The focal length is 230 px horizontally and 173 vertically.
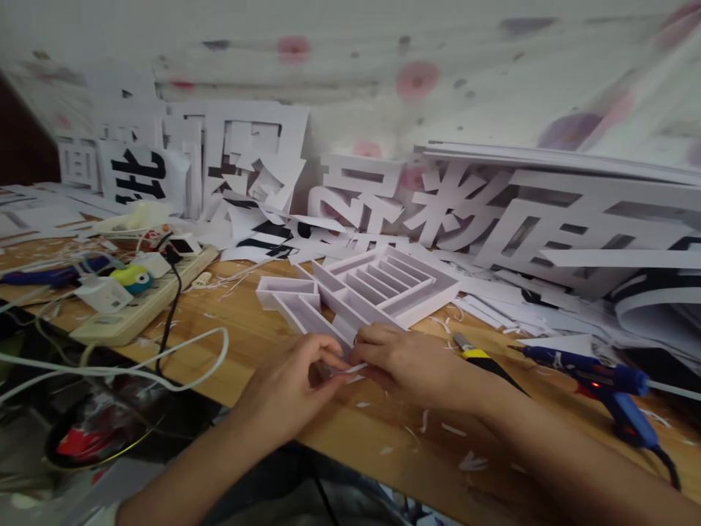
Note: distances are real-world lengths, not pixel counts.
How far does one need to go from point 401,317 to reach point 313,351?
0.506 feet

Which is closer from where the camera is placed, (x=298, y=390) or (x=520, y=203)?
(x=298, y=390)

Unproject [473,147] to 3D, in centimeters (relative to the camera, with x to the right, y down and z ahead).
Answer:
(21.3, -26.5, 40.0)

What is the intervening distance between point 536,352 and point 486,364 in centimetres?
6.4

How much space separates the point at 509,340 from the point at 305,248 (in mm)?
459

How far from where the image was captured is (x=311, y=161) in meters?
0.589

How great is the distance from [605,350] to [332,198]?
633mm

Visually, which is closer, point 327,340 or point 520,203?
point 327,340

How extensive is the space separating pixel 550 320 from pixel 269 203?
0.638 metres

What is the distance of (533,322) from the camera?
1.220ft

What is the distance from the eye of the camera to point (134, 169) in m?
0.700

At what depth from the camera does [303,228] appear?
0.654m

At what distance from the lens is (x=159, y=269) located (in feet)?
1.301

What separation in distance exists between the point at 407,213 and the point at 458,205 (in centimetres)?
14.3

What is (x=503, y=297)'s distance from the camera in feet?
1.367

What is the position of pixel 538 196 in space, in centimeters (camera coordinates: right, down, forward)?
(35.2, -16.5, 43.0)

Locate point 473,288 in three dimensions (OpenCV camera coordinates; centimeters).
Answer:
(24.0, 6.6, 45.0)

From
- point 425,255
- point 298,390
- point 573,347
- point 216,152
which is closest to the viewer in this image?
point 298,390

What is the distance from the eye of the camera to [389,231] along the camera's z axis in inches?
27.23

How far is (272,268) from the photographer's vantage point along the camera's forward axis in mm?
496

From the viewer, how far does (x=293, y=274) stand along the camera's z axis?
0.476m

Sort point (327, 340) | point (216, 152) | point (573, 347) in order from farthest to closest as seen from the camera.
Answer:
point (216, 152) → point (573, 347) → point (327, 340)

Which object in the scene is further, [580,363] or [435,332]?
[435,332]
